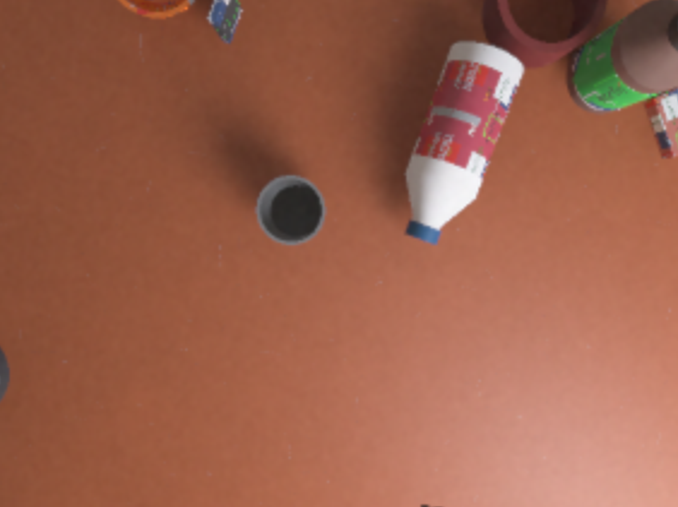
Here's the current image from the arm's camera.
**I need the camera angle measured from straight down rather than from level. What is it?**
4 degrees

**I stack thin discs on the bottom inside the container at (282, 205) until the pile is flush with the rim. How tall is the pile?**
2 inches

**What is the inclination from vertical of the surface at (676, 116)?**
89 degrees

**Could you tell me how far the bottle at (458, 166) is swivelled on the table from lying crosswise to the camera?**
70 degrees

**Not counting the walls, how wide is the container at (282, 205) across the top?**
2 inches

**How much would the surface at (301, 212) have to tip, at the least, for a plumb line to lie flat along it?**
90 degrees

